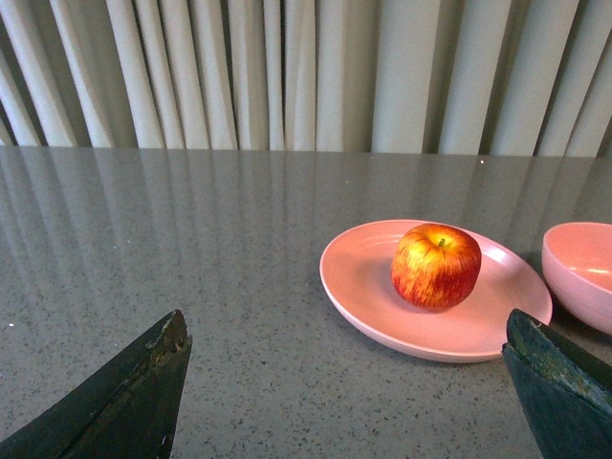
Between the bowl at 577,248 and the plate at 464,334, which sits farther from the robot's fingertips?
the bowl
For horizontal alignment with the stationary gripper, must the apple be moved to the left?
yep
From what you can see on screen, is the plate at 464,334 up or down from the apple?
down
